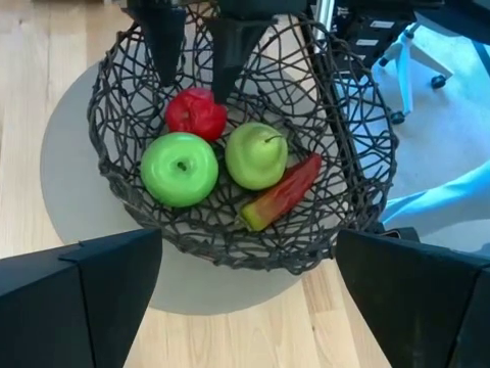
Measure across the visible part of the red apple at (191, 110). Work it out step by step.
Real size ≈ 6.6 cm
Edge pixels: (168, 104), (226, 119)
Apparent size = √((226 - 168)² + (119 - 104)²) = 60 px
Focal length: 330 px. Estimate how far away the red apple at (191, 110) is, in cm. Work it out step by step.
Depth = focal length × real size / apparent size = 330 × 6.6 / 60 = 36.3 cm
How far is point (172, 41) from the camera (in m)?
0.321
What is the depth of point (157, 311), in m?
0.350
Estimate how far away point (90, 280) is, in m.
0.065
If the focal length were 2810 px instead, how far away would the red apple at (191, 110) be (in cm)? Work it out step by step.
Depth = focal length × real size / apparent size = 2810 × 6.6 / 60 = 309.1 cm
